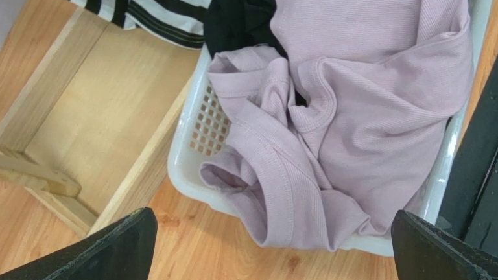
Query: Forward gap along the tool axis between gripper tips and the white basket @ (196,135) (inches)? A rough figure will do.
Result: 9
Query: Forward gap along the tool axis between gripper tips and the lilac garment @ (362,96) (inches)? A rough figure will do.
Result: 7
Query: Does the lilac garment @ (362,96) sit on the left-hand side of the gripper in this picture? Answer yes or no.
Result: no
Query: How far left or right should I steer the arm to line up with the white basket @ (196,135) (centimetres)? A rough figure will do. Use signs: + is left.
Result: +9
